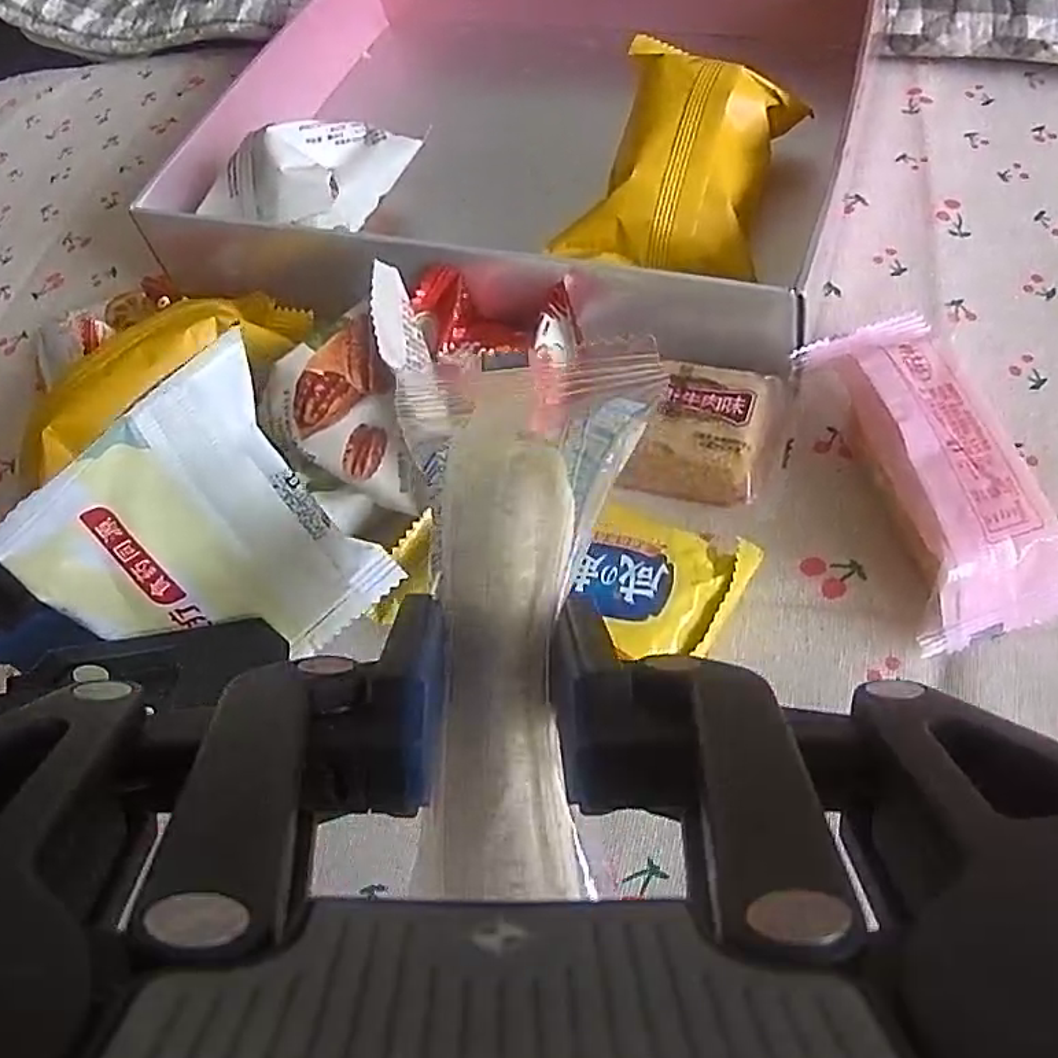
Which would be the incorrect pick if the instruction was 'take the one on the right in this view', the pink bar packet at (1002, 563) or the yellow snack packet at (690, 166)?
the yellow snack packet
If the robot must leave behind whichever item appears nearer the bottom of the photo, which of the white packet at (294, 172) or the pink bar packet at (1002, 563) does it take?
the white packet
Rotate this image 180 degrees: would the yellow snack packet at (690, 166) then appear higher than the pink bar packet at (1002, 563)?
no
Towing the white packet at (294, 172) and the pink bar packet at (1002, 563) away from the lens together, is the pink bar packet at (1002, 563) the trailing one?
yes
